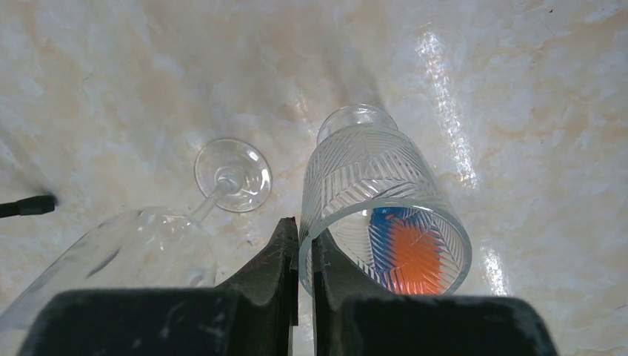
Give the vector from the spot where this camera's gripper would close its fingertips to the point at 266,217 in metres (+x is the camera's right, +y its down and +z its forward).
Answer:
(-0.039, 0.013, 0.138)

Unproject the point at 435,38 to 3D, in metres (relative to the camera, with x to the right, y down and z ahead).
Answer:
(0.080, -0.093, 0.209)

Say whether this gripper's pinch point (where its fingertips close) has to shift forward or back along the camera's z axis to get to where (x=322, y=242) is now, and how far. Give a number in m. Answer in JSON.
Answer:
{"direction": "back", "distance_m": 0.040}

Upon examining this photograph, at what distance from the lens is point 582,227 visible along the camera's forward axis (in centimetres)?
24.8

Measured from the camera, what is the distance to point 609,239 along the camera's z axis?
249 millimetres

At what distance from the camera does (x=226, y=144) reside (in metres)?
0.26

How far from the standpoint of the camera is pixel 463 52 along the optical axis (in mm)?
210

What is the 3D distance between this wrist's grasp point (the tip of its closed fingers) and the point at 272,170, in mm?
125

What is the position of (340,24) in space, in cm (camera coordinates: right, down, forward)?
(1.7, -10.4, 21.3)

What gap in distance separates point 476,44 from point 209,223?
258 millimetres

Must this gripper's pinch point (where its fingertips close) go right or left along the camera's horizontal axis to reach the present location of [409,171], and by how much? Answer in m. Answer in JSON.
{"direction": "right", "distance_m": 0.045}

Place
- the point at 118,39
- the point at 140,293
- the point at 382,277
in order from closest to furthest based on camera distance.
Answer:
the point at 140,293 < the point at 382,277 < the point at 118,39

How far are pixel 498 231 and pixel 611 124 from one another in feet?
0.34

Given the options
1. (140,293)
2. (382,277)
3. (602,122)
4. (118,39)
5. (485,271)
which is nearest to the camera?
(140,293)

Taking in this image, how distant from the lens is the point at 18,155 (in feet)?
0.98

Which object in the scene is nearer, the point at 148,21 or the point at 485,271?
the point at 148,21

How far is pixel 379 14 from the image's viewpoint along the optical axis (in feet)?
0.68

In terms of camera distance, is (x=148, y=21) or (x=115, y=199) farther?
(x=115, y=199)

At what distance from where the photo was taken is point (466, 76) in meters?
0.22

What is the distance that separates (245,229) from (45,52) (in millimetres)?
215

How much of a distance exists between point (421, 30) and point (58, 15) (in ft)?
0.87

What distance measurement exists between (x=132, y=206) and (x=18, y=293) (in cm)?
23.4

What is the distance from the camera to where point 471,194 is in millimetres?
250

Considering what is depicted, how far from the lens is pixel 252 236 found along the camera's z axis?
299mm

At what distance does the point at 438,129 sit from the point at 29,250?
0.44 metres

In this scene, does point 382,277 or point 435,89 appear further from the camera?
point 435,89

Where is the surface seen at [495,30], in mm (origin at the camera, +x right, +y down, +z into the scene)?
(115, -96, 202)
